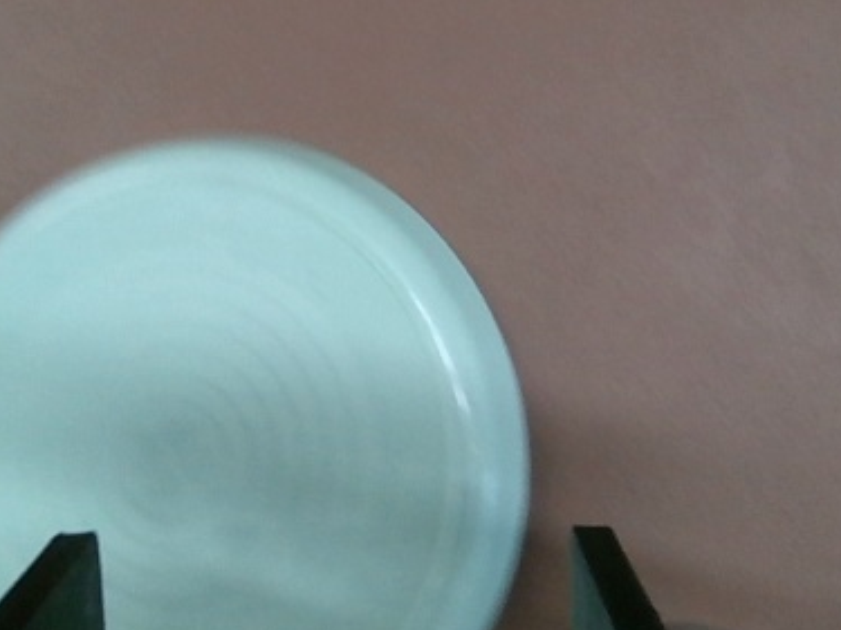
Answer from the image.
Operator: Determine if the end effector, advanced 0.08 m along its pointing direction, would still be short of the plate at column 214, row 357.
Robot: no
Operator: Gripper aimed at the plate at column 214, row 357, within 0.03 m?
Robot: no
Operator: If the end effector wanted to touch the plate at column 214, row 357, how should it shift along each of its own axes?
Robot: left 0.036 m / up 0.021 m / forward 0.065 m
